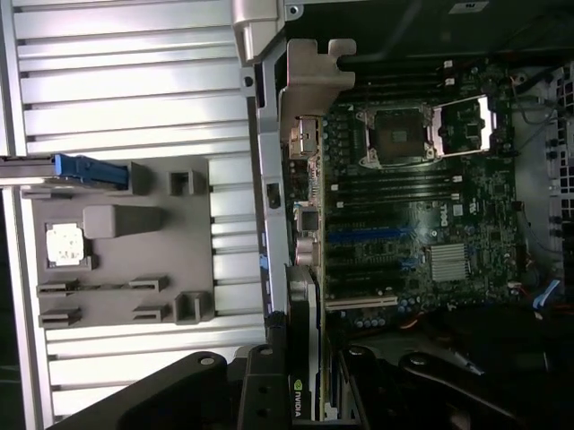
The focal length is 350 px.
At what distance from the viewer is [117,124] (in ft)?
1.450

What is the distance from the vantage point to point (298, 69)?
12.8cm

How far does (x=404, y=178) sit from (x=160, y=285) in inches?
12.67

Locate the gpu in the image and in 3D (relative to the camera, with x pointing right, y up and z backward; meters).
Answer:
(306, 300), at (0.008, -0.032, -0.140)

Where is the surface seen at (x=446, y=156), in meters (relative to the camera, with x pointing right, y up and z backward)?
(0.189, 0.074, -0.414)

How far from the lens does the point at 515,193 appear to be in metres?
0.436

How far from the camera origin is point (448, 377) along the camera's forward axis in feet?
0.304

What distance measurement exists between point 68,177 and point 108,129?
17.0cm

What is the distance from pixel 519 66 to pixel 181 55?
1.406 ft

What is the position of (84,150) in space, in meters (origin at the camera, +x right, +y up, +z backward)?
(-0.255, 0.087, -0.443)

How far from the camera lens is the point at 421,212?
43.2 centimetres

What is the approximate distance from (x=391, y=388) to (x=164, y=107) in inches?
17.27

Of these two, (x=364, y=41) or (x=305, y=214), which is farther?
(x=364, y=41)

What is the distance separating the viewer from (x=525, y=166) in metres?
0.450

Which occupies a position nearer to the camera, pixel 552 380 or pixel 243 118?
pixel 552 380

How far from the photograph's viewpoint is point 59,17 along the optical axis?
0.436m

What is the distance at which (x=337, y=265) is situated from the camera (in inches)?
17.01

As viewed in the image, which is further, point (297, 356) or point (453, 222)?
point (453, 222)
